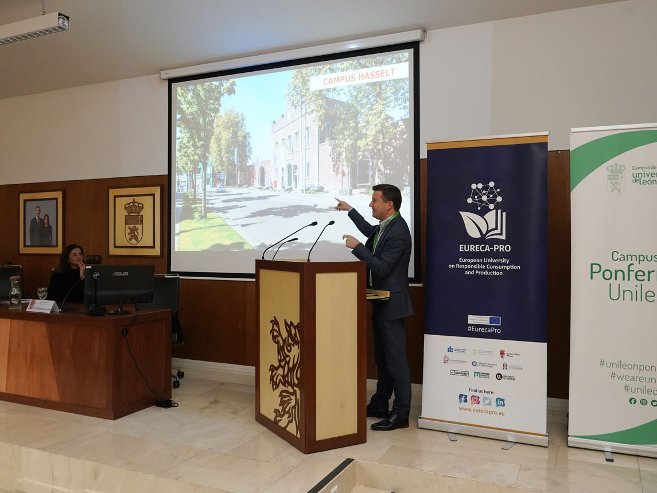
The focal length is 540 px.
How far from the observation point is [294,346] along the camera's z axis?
3.47 metres

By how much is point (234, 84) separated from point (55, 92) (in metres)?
2.51

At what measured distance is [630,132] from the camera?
3453mm

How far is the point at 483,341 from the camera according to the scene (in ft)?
12.1

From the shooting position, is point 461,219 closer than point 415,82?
Yes

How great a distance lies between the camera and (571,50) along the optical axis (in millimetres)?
4181

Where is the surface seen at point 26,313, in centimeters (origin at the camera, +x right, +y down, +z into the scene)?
(-242, 53, 426)

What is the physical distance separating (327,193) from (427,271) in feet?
4.85

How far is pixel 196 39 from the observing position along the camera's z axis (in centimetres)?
484

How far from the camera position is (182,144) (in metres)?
5.65

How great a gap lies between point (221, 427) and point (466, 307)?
1.94 meters

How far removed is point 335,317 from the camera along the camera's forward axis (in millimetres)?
3447

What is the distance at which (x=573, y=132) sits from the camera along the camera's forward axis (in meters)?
3.57

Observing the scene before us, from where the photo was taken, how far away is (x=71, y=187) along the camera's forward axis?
20.5 feet

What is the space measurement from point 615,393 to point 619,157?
1484 mm

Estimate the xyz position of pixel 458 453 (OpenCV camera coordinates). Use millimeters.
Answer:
(807, 1288, 3386)

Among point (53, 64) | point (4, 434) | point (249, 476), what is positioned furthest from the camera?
point (53, 64)

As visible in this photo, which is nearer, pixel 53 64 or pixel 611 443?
pixel 611 443

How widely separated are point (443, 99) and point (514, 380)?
2.33m

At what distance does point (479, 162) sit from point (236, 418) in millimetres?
2596

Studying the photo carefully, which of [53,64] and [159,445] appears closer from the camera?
[159,445]

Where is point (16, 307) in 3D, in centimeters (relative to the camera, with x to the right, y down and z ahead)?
(-264, 52, 451)

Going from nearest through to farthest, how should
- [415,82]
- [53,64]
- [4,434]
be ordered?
[4,434]
[415,82]
[53,64]
